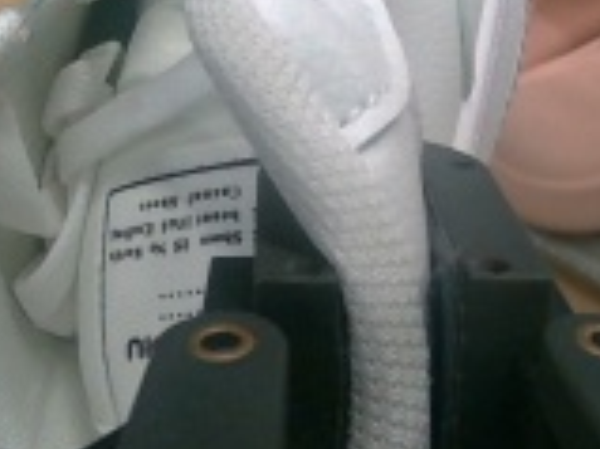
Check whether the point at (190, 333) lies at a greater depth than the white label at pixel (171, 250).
no
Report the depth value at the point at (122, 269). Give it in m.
The depth is 0.123 metres.
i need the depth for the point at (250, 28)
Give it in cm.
8.7 centimetres.
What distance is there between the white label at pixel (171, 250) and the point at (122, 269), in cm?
Close to 0.9 centimetres.
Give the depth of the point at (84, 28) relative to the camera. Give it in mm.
I'd say 143 millimetres.
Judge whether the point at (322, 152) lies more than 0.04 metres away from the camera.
yes
